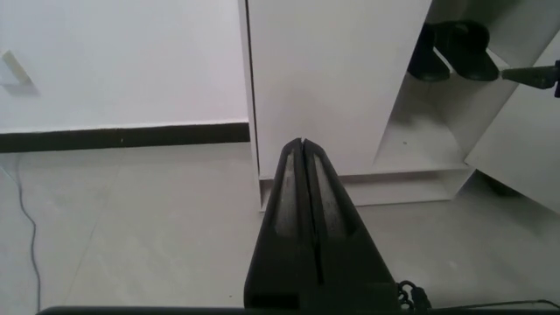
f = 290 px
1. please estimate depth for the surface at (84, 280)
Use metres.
0.541 m.
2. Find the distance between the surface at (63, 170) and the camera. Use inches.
27.5 in.
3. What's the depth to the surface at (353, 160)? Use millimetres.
536 mm.
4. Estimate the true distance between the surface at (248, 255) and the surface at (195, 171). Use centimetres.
25.2 cm.
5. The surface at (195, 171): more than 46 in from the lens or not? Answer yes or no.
No.
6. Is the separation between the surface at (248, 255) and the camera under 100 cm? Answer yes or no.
Yes.
